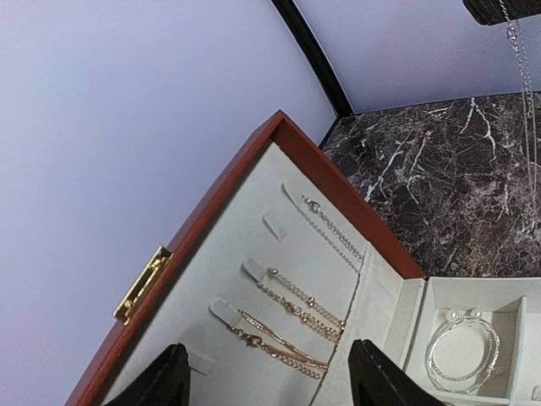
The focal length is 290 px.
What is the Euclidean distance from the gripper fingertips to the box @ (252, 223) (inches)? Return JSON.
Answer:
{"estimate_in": 2.8}
